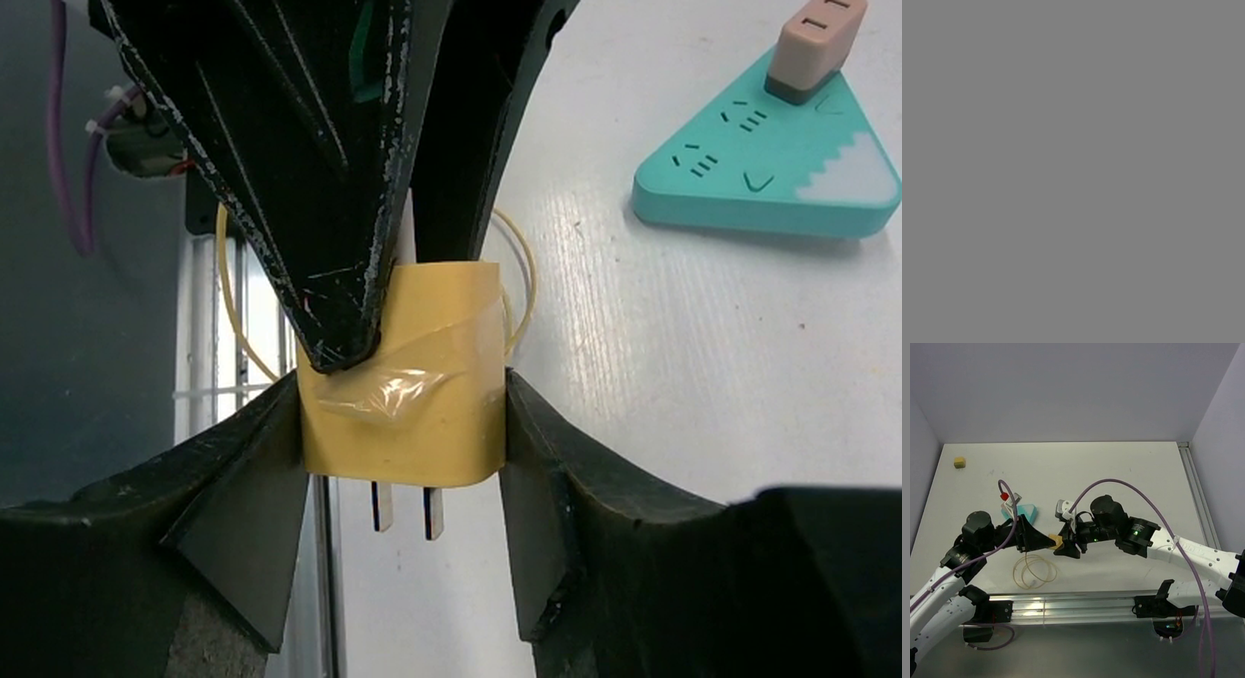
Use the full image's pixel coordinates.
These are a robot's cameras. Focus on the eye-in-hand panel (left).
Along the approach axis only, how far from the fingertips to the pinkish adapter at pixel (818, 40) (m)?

Approximately 0.226 m

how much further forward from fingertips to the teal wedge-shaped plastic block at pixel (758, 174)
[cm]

Approximately 19.1 cm

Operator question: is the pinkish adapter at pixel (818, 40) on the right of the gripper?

Yes

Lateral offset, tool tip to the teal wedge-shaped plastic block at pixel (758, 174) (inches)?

Right by 7.4 in

